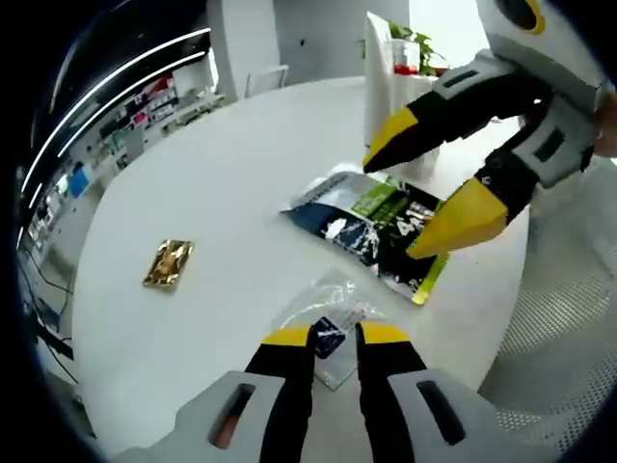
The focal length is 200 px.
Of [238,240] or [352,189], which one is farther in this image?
[352,189]

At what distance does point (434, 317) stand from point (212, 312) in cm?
16.5

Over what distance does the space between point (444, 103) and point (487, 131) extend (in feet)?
1.689

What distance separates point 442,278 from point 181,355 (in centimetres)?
21.4

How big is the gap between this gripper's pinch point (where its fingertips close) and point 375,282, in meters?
0.045

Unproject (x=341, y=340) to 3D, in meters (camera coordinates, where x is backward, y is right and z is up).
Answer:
(-0.118, 0.008, -0.066)

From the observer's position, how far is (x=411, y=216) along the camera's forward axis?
6.98 inches

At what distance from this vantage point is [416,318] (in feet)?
0.401

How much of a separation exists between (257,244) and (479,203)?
0.167 meters

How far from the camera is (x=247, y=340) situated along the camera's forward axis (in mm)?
121

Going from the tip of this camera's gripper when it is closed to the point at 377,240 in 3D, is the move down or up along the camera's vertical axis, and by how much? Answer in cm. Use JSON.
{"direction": "up", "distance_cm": 4.8}

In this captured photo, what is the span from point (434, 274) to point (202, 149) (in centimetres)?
49.6

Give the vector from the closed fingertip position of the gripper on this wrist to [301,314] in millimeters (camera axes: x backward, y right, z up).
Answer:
(-8, -16, -2)

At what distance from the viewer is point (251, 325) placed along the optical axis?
0.128 meters

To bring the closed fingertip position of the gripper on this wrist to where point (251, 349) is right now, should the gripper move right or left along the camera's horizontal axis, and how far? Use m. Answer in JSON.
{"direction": "left", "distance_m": 0.050}

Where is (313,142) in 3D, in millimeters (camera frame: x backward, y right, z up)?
(-307, -25, 155)

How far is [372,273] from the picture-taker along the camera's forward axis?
0.149m

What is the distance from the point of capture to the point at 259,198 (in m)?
0.219

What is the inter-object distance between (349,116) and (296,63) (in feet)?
9.913

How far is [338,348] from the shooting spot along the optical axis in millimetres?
116

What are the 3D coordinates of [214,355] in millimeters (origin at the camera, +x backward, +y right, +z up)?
(-112, -82, -84)

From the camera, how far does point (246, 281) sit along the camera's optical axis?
152mm

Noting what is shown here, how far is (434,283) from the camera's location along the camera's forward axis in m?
0.136

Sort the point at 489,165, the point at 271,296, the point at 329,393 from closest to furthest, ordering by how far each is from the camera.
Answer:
1. the point at 489,165
2. the point at 329,393
3. the point at 271,296

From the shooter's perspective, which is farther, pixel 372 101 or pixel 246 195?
pixel 246 195

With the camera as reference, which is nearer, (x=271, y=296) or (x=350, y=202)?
(x=271, y=296)

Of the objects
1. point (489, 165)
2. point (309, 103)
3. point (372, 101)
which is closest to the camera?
point (489, 165)
